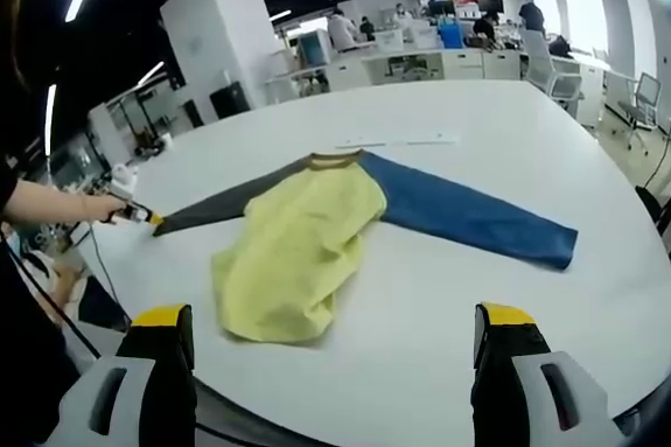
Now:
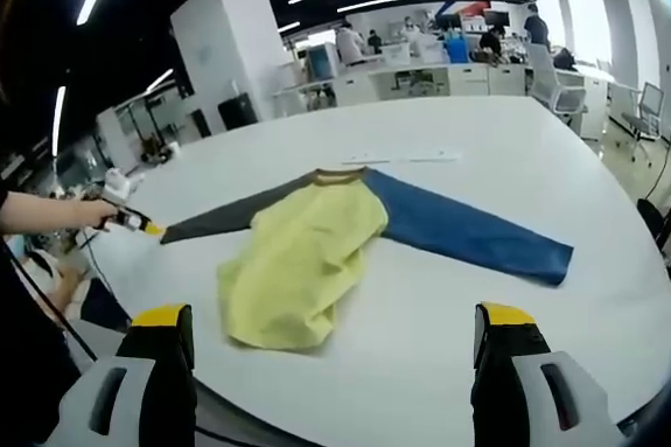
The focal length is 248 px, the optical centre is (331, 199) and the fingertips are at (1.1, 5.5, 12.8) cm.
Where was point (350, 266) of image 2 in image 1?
[349, 252]
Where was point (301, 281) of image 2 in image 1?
[298, 269]
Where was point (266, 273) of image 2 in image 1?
[260, 262]
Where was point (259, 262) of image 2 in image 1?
[253, 250]
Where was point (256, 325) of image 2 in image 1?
[252, 316]
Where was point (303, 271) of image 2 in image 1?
[300, 258]
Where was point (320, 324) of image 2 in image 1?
[319, 314]
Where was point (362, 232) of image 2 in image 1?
[360, 217]
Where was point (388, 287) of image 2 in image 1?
[388, 273]
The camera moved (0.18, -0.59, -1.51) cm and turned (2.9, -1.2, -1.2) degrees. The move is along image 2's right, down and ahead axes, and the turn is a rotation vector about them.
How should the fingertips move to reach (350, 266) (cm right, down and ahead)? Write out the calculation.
Match in image 1: (349, 252)
Lens distortion: small
Without the rotation = (349, 252) rotated by (-2.9, 1.2, 1.2) degrees = (353, 266)
Parallax in x = 353 − 350 = 3 px, too small to triangulate
Depth by eye ≈ 33.8 cm
Right of the camera ≈ 2.6 cm
Down from the camera ≈ 9.4 cm
Offset = (right, down, depth) − fingertips = (2.6, 9.4, 33.8) − (1.1, 5.5, 12.8) = (1.5, 3.9, 21.0) cm
Between the fingers? no
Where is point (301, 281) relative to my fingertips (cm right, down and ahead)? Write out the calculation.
Match in image 1: (298, 269)
Lens distortion: small
Without the rotation = (298, 269) rotated by (-2.9, 1.2, 1.2) degrees = (301, 282)
Parallax in y = 282 − 281 = 1 px, too small to triangulate
Depth by eye ≈ 34.5 cm
Right of the camera ≈ -4.4 cm
Down from the camera ≈ 12.0 cm
Offset = (right, down, depth) − fingertips = (-4.4, 12.0, 34.5) − (1.1, 5.5, 12.8) = (-5.5, 6.5, 21.7) cm
Between the fingers? no
